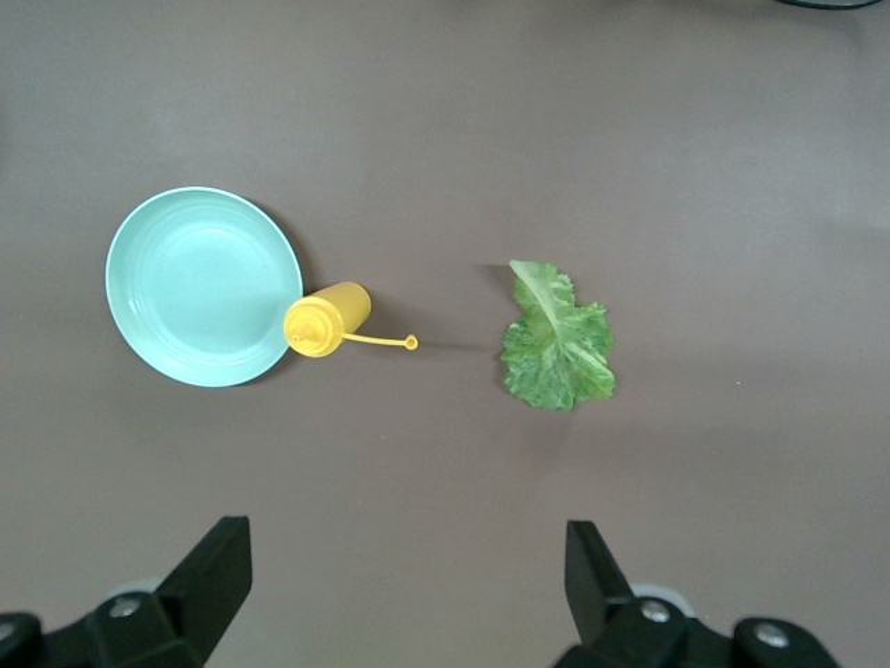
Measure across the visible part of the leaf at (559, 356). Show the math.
Physical size ≈ 13.7 cm
Edge pixels: (554, 408), (567, 276)
Size in pixels = √((567 − 554)² + (408 − 276)²) = 133 px
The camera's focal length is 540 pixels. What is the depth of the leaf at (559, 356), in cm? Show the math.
Depth = focal length × physical size ÷ size in pixels = 540 × 13.7 ÷ 133 = 55.6 cm
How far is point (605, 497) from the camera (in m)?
0.589
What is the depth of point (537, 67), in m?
0.504
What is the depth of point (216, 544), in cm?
13.1
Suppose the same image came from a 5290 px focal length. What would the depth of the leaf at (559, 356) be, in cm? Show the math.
Depth = focal length × physical size ÷ size in pixels = 5290 × 13.7 ÷ 133 = 544.9 cm
